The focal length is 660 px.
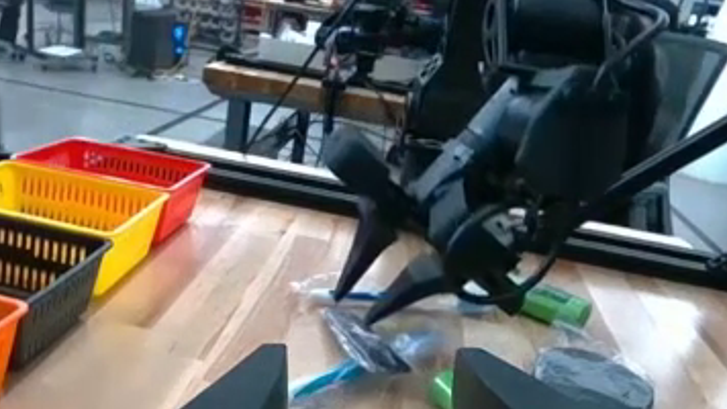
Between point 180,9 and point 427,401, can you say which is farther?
point 180,9

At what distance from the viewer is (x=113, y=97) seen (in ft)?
13.298

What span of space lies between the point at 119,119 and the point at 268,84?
2194 millimetres

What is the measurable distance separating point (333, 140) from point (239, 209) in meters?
0.286

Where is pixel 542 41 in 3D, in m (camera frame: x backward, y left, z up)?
(-0.445, -0.113, 0.103)

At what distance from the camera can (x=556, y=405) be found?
0.082 m

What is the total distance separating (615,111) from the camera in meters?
0.393

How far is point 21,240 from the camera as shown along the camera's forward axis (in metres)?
0.450

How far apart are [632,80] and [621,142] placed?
3.8 centimetres

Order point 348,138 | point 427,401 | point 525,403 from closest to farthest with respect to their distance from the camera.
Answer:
point 525,403 → point 427,401 → point 348,138

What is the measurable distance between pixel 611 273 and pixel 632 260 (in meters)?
0.038

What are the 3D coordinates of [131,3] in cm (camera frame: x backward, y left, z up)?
(-412.1, 143.8, 123.6)

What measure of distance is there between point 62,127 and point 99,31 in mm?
1079

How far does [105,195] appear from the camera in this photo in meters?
0.558

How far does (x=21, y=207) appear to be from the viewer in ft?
1.857

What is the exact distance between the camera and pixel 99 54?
4285mm

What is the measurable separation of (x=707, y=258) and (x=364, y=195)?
0.519 m

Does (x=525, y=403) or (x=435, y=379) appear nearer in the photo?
(x=525, y=403)

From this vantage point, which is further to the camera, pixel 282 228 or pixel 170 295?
pixel 282 228

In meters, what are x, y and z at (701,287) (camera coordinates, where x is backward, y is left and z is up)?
(-0.761, -0.376, -0.094)

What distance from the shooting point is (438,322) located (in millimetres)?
539

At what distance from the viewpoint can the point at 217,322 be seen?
0.476 metres

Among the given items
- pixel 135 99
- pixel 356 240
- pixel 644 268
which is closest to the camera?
pixel 356 240
